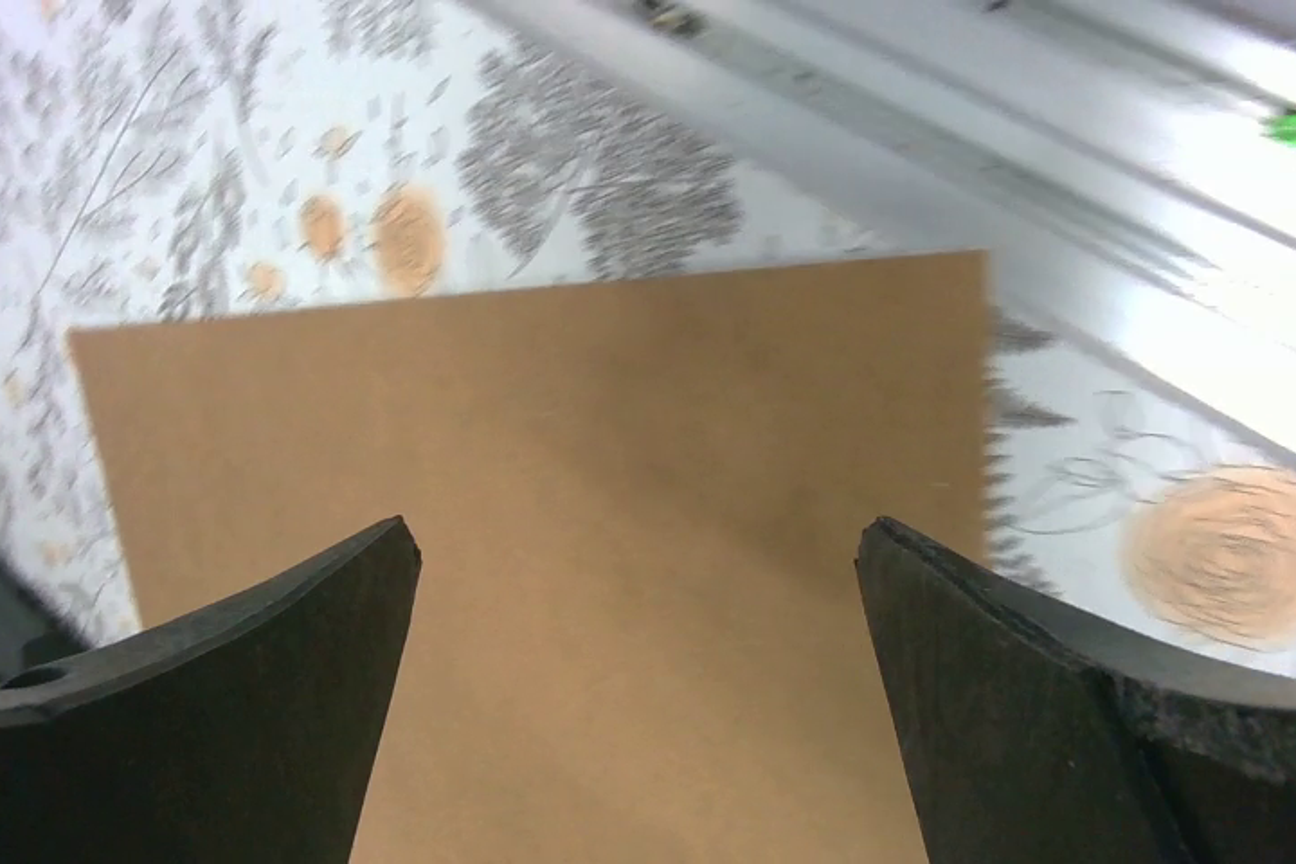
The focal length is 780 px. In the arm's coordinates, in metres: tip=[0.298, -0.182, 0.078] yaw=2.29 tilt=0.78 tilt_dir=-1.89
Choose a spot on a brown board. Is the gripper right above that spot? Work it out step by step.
Brown board: at (639, 445)
Spot straight below the gripper: (757, 454)
Offset right in the image ≈ -0.035 m
Offset up in the image ≈ -0.001 m
Image right, in the arm's axes = (cos(yaw), sin(yaw)) = (cos(2.29), sin(2.29)) = (-0.659, 0.752)
Image up, in the arm's axes = (-sin(yaw), cos(yaw)) = (-0.752, -0.659)
Move = offset right · image right + offset up · image up = -0.035 · (-0.659, 0.752) + (-0.001) · (-0.752, -0.659) = (0.024, -0.026) m
Target = tip + move = (0.298, -0.182) + (0.024, -0.026) = (0.322, -0.208) m
Length of the move = √(0.024² + (-0.026)²) = 0.035 m
Lined up (within 0.02 m)? 0.035 ≥ 0.02, so no
